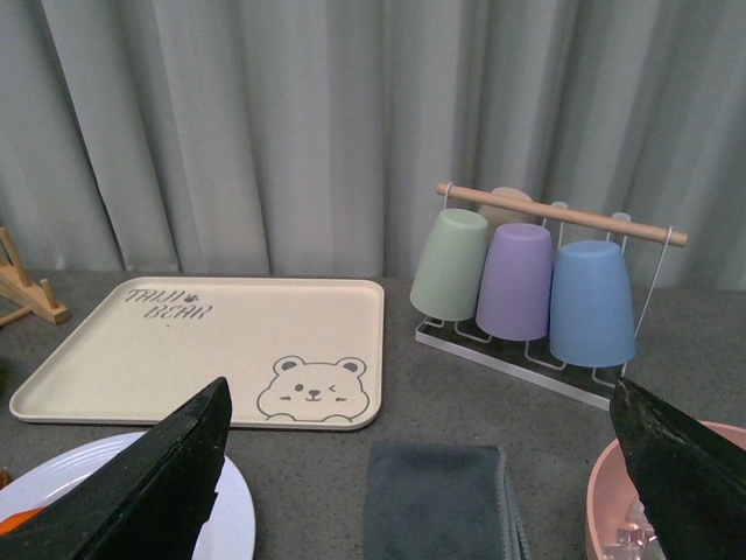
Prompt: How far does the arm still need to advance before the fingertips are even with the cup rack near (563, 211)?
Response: 38.6 cm.

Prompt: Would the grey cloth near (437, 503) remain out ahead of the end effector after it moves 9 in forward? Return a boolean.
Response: False

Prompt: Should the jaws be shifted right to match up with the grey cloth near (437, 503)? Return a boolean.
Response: True

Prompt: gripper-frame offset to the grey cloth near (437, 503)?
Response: Right: 4.4 cm, down: 27.3 cm, forward: 16.2 cm.

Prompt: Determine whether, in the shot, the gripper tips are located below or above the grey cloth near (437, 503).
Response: Above.

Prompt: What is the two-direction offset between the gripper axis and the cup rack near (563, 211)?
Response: Right: 19.0 cm, down: 10.7 cm.

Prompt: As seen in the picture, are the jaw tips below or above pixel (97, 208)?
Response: Below.

